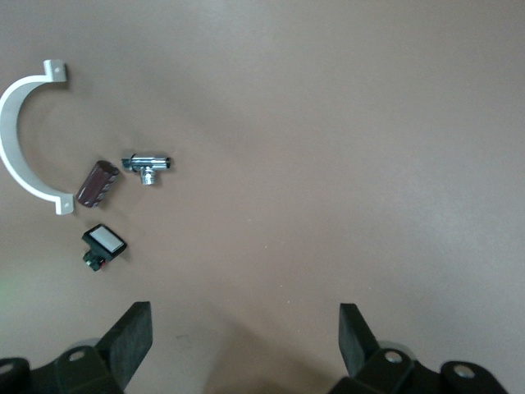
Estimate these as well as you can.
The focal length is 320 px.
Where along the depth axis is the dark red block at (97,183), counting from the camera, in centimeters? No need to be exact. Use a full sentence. The range from the camera to the dark red block at (97,183) is 41 centimeters.
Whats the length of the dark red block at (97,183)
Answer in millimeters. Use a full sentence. Measured along its longest side, the dark red block at (97,183) is about 67 millimeters.
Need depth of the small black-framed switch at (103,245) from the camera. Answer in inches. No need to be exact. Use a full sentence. The camera is separated from the small black-framed switch at (103,245) by 17 inches.
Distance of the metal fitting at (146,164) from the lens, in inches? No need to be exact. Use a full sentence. Measured from the camera, the metal fitting at (146,164) is 16 inches away.
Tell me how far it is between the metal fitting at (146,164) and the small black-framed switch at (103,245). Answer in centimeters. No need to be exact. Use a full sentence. The segment joining the metal fitting at (146,164) and the small black-framed switch at (103,245) has a length of 13 centimeters.
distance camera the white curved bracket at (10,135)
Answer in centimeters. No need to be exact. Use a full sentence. Seen from the camera, the white curved bracket at (10,135) lies at a depth of 43 centimeters.
